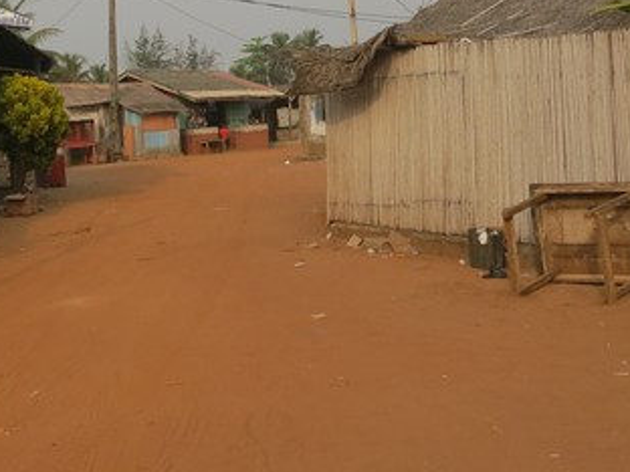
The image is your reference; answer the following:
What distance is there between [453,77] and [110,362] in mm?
6037

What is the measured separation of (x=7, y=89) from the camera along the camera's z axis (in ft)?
74.7

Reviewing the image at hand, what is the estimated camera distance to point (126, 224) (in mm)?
18783

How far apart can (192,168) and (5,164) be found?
840 cm

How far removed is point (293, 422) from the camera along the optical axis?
652 centimetres

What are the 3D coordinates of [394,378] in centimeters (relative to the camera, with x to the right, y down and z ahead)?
(55, 99, 751)

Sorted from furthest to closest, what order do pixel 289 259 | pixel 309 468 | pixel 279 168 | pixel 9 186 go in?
pixel 279 168
pixel 9 186
pixel 289 259
pixel 309 468

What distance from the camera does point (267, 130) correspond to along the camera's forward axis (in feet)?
174

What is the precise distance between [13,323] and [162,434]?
4.19 m

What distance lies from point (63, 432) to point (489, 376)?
2.95 metres

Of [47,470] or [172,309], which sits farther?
[172,309]

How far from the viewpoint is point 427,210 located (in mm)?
13108

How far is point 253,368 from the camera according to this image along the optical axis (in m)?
7.96

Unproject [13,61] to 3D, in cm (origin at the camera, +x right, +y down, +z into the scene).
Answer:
(-769, -444, 2618)

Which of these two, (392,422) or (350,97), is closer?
(392,422)

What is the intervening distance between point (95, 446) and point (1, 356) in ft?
9.36

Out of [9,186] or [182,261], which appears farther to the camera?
[9,186]

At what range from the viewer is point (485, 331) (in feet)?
29.3

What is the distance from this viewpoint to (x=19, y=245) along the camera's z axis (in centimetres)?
1648

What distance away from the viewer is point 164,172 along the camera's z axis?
34.1 meters

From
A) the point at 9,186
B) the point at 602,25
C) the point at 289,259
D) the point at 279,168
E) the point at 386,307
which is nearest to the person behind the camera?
the point at 386,307

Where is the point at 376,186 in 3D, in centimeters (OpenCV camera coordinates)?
(81, -67, 1401)

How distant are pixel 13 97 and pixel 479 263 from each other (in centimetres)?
1409
